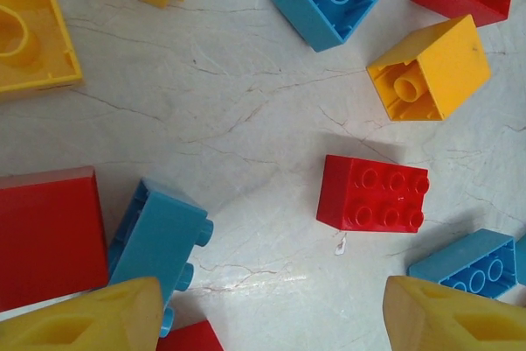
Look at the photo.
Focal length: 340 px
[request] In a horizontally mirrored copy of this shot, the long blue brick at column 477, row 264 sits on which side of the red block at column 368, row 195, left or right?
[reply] Left
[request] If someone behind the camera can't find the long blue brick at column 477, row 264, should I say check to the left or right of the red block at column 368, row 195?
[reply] Right
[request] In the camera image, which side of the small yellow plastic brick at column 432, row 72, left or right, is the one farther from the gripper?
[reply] Right
